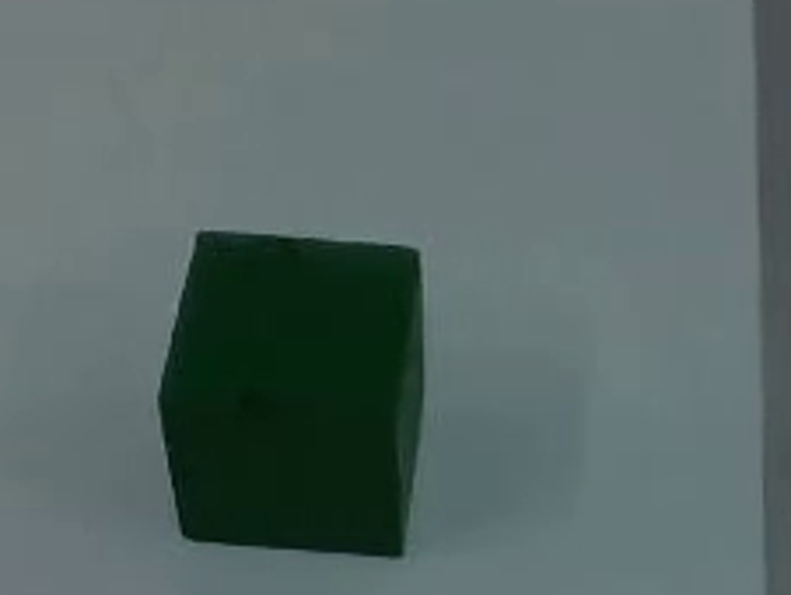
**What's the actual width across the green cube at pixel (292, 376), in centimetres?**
~5.4 cm

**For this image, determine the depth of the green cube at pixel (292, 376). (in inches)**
~17.1 in

